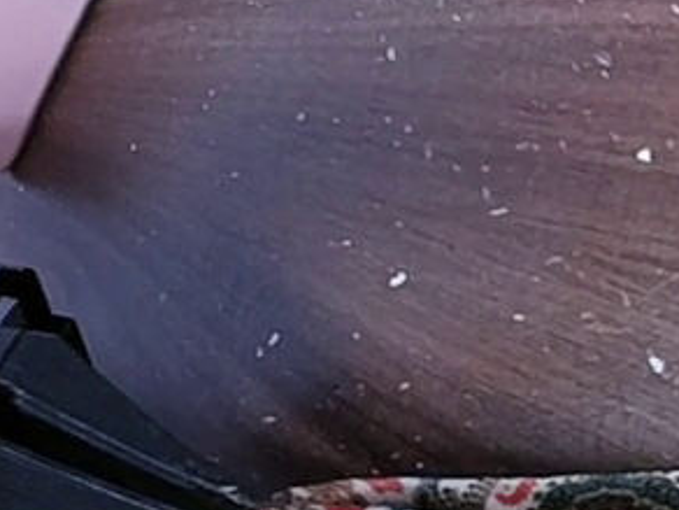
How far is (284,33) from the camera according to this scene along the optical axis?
272 millimetres

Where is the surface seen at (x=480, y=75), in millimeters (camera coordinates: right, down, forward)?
(36, -47, 200)

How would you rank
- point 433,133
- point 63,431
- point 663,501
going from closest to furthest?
point 663,501
point 63,431
point 433,133

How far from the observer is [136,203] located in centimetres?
32.2

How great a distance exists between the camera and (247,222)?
0.260 m

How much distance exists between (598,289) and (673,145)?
3.5cm

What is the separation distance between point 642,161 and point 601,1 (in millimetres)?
45

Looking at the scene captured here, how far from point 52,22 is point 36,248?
0.414 feet

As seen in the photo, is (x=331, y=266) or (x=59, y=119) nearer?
(x=331, y=266)

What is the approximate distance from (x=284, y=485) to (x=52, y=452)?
7.2 cm

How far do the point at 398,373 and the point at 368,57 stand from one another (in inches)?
3.84

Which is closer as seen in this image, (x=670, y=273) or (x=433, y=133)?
(x=670, y=273)

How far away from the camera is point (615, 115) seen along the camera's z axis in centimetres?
16.7

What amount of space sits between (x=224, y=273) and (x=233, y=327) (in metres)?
0.020

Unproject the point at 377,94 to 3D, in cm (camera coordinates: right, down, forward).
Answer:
(1.1, -4.7, 22.7)

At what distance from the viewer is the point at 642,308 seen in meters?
0.152

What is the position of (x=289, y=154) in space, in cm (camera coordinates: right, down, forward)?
(-1.6, -3.2, 25.2)

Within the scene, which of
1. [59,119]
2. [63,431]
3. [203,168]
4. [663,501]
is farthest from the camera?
[59,119]

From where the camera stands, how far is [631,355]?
5.98 inches

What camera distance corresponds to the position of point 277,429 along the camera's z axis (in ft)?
0.737

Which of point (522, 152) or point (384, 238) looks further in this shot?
point (384, 238)

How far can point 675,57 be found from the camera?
0.159 metres

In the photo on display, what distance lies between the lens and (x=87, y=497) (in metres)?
0.157
